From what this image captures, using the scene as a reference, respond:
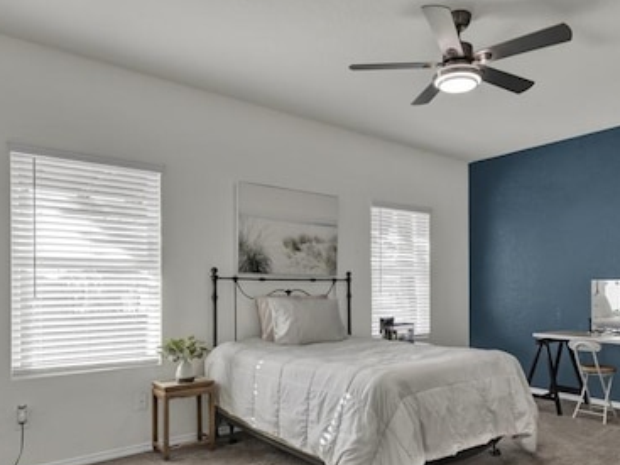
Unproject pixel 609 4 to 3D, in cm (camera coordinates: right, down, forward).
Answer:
(173, -132, 288)

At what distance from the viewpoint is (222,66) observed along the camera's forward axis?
406cm

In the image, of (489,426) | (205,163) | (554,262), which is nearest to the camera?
(489,426)

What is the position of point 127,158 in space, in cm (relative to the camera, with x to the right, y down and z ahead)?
(-133, -54, 417)

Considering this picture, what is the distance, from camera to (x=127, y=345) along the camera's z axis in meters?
4.01

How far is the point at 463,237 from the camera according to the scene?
6.48 meters

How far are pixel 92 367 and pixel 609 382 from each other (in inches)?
172

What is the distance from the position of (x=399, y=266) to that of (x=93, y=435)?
337 centimetres

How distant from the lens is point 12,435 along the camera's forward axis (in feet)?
11.6

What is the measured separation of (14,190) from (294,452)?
251 cm

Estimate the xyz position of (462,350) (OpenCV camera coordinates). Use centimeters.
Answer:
(106, 82, 343)

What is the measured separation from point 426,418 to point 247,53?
272 centimetres

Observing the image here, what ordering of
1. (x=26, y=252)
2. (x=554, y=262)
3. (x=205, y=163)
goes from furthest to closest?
(x=554, y=262)
(x=205, y=163)
(x=26, y=252)

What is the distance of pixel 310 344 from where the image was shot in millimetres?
4258

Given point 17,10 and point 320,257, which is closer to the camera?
point 17,10

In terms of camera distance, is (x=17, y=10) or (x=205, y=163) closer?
(x=17, y=10)

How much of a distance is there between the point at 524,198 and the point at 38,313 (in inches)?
195

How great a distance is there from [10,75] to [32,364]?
190 centimetres

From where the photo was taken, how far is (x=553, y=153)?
18.4ft

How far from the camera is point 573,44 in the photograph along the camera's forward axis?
11.1ft

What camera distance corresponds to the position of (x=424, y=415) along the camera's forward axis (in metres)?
2.81

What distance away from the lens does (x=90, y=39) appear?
12.3 ft

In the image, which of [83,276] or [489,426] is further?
[83,276]
